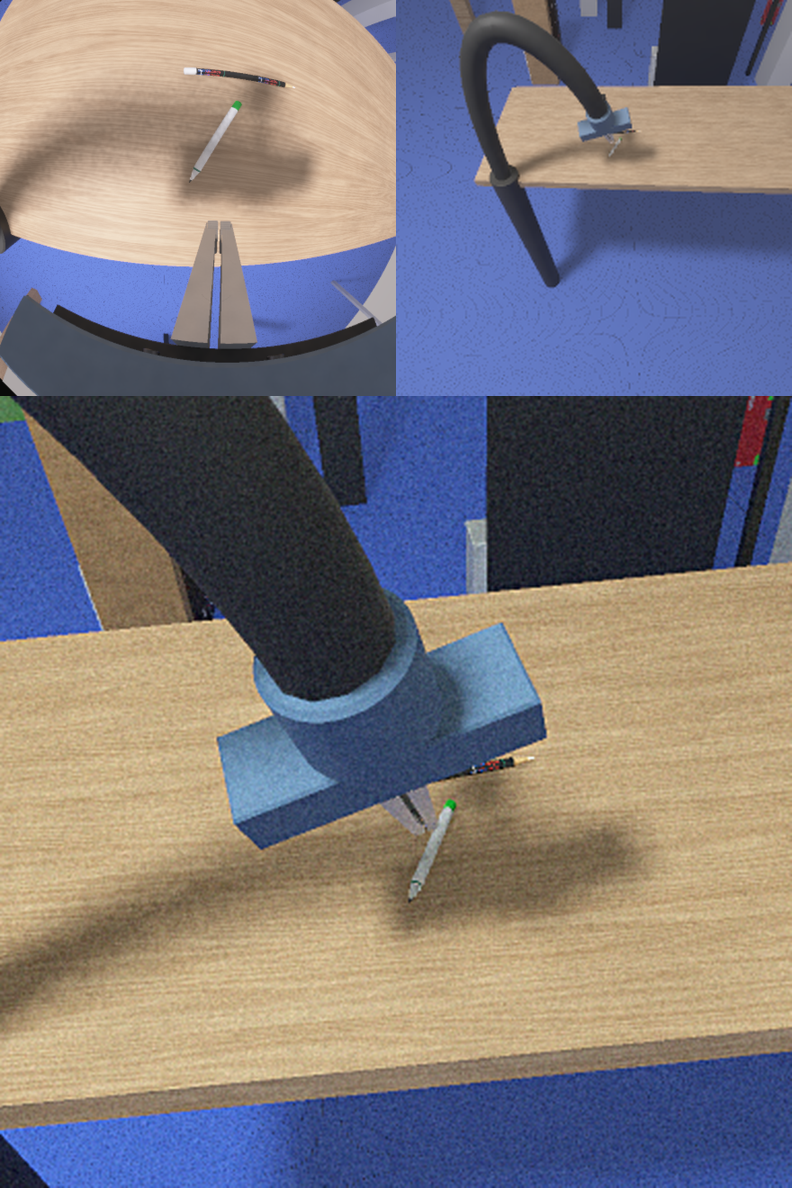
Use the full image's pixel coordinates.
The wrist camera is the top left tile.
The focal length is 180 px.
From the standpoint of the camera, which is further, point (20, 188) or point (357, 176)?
point (357, 176)

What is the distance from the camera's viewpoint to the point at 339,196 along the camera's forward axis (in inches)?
8.43

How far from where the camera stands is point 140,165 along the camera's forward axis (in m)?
0.168

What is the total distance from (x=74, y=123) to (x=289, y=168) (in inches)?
9.74

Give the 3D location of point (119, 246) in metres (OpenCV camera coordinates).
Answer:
(-0.091, 0.056, 0.190)

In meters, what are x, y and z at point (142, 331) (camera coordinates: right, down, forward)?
(-0.608, 1.379, 1.432)

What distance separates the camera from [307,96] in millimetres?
165

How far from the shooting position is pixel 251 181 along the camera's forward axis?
187 mm

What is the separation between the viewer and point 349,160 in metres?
0.199

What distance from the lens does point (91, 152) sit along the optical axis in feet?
0.515

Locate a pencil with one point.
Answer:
(235, 75)

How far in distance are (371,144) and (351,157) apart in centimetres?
7.6

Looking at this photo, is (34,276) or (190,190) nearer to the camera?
(190,190)

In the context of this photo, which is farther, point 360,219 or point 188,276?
point 188,276

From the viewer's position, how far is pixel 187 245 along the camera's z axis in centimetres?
20.0

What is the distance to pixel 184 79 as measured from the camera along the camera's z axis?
14.8cm

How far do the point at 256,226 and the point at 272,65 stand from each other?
0.194 metres

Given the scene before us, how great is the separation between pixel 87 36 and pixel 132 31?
5.8 cm

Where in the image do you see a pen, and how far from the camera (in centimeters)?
(215, 139), 16.2 centimeters
